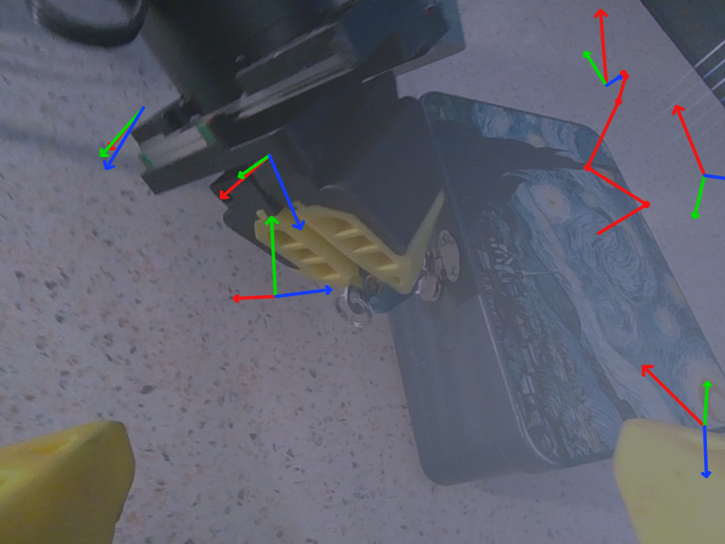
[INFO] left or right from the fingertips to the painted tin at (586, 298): right
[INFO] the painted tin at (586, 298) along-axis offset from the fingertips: 4.5 inches
